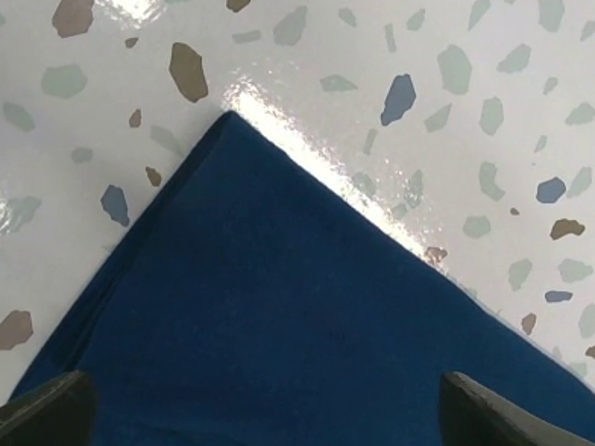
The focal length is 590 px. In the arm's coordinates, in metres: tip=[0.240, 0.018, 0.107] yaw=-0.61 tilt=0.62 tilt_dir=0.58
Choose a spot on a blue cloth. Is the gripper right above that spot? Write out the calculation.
Blue cloth: pixel (264, 342)
Going straight down, the gripper lands at: (211, 283)
Offset right in the image ≈ 0.022 m
Offset up in the image ≈ -0.028 m
Image right, in the arm's axes = (cos(yaw), sin(yaw)) = (cos(-0.61), sin(-0.61)) = (0.820, -0.573)
Image up, in the arm's axes = (-sin(yaw), cos(yaw)) = (0.573, 0.820)
Move = offset right * image right + offset up * image up = 0.022 * (0.820, -0.573) + (-0.028) * (0.573, 0.820) = (0.002, -0.036) m
Goal = tip + move = (0.240, 0.018) + (0.002, -0.036) = (0.242, -0.018) m
Length of the move = sqrt(0.002^2 + (-0.036)^2) = 0.036 m
Lined up (within 0.02 m)? 0.036 >= 0.02, so no
